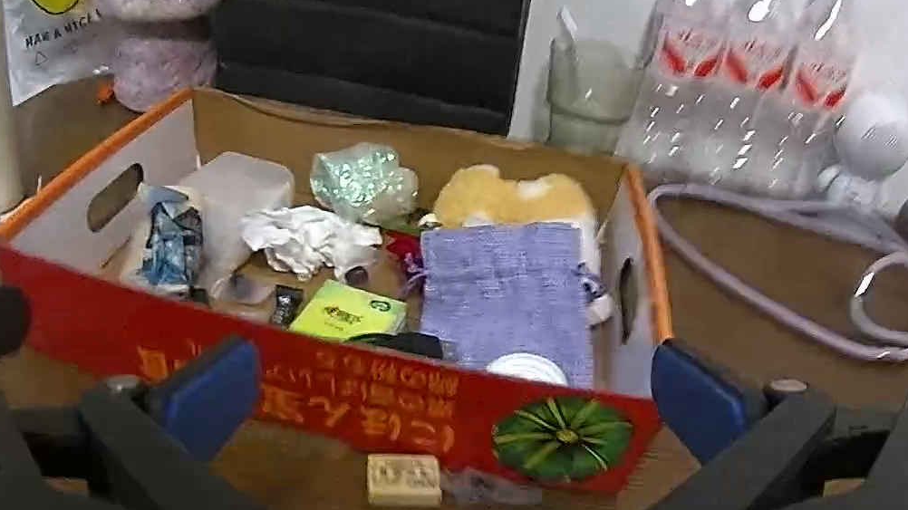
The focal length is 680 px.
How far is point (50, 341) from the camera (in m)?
0.298
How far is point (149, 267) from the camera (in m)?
0.350
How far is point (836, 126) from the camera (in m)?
0.552
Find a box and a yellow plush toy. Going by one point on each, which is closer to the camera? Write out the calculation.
Box: at (387, 402), depth ≈ 27.4 cm
Yellow plush toy: at (478, 193), depth ≈ 43.5 cm
Compare the depths: 27.4 < 43.5
Answer: box
